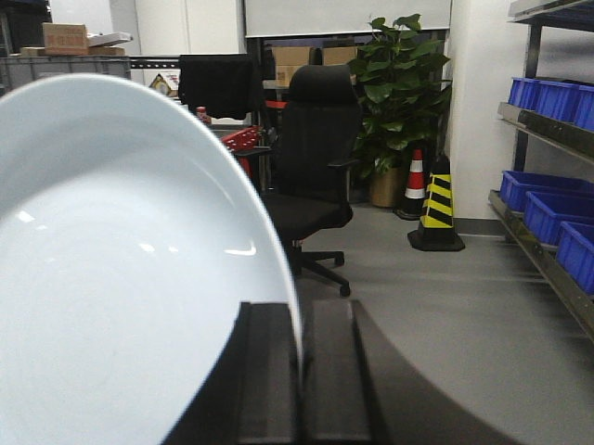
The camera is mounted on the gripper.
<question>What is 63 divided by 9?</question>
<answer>It is 7.</answer>
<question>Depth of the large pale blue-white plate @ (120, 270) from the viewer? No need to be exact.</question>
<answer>166 millimeters.</answer>
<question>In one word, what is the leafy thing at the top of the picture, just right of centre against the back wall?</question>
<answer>Plant</answer>
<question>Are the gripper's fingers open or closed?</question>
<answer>Closed, or nearly so</answer>
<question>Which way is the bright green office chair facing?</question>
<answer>The office chair is black, not green.</answer>
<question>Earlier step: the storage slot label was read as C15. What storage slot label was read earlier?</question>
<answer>The storage slot label was C15.</answer>
